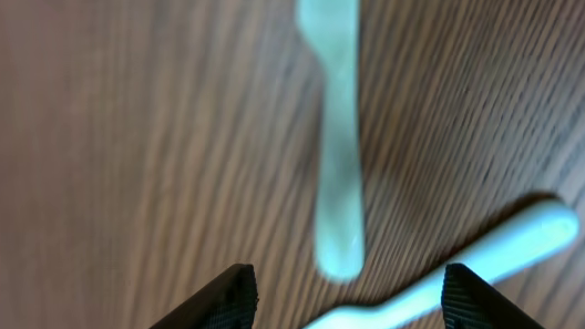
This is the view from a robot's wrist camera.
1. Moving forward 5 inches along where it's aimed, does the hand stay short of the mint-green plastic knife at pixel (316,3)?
No.
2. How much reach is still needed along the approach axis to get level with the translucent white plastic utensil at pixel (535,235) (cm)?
Estimated 4.6 centimeters.
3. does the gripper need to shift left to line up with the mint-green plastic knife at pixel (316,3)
Yes.
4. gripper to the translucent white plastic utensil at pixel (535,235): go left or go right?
Right, I think.
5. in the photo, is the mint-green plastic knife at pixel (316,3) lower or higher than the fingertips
The mint-green plastic knife at pixel (316,3) is higher in the photo.
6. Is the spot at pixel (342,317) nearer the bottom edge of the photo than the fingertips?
Yes.
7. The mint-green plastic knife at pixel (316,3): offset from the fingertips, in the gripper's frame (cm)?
The fingertips will meet the mint-green plastic knife at pixel (316,3) after a gripper-frame move of 1.0 centimeters to the left, 6.4 centimeters up and 6.8 centimeters forward.
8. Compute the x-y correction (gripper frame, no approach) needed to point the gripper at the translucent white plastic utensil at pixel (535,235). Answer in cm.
Move 7.8 centimeters to the right and 2.2 centimeters down.
